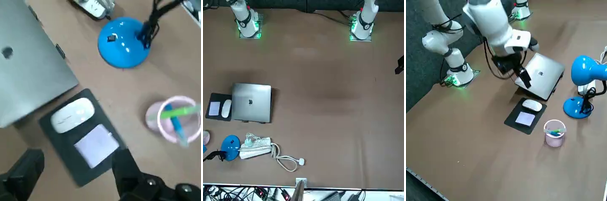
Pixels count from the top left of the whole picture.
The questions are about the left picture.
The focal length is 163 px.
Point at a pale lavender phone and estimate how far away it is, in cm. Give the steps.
Position in the image: (97, 144)
Opposite edges: (83, 157), (111, 133)
Size in pixels = √((111 - 83)² + (157 - 133)²) = 37 px
Real size ≈ 9.1 cm
Distance from the camera = focal length × real size / size in pixels = 163 × 9.1 / 37 = 40.1 cm
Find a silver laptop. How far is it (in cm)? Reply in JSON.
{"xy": [8, 63], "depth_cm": 37.2}
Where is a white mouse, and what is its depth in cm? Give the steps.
Position in the image: (72, 114)
Opposite edges: (52, 126), (92, 103)
Size in pixels = √((92 - 52)² + (126 - 103)²) = 46 px
Real size ≈ 11.2 cm
Distance from the camera = focal length × real size / size in pixels = 163 × 11.2 / 46 = 39.7 cm
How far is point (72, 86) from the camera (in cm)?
39.6
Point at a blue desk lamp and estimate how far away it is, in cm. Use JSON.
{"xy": [123, 41], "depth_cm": 41.7}
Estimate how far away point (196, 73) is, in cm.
41.4
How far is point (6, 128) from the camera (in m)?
0.423
